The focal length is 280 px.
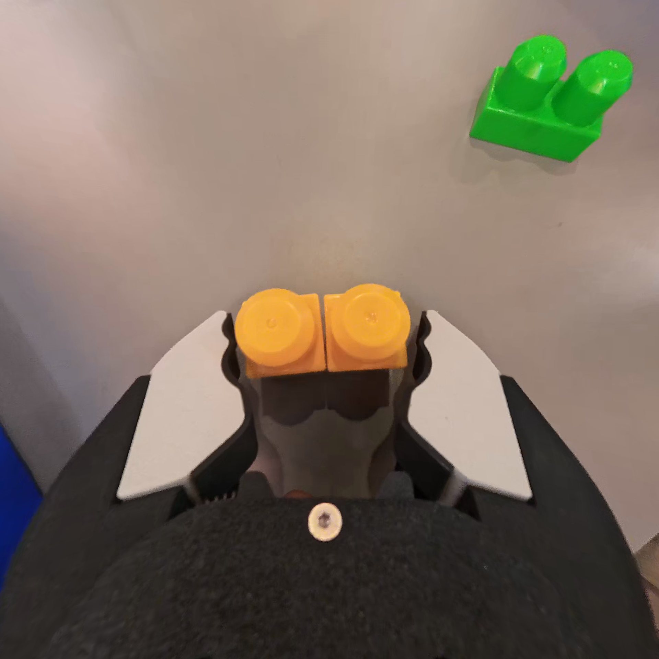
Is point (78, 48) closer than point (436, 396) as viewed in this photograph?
No

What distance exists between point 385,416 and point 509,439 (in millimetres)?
77

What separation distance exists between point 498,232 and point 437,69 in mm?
122

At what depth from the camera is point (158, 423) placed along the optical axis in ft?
0.233

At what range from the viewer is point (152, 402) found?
0.077 m

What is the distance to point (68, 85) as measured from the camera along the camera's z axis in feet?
0.594

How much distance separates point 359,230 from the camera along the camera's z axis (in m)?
0.161

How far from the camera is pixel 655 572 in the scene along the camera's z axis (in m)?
0.128

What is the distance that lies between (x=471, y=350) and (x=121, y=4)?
0.322m

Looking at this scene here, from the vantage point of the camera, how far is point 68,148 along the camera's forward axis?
172mm

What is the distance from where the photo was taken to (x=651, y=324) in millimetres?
149

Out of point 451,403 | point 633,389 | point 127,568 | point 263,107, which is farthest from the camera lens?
point 263,107

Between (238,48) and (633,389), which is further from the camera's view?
(238,48)

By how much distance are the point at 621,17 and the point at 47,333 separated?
0.418 m

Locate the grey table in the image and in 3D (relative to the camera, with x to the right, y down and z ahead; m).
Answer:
(322,141), at (-0.005, -0.117, 0.173)

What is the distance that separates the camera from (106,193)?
0.166m

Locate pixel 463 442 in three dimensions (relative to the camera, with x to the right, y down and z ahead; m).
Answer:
(0.032, 0.027, 0.067)

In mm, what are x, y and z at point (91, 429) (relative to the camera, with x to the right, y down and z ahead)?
(-120, 50, 140)

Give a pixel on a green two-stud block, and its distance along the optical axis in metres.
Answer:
[542,106], 0.154 metres
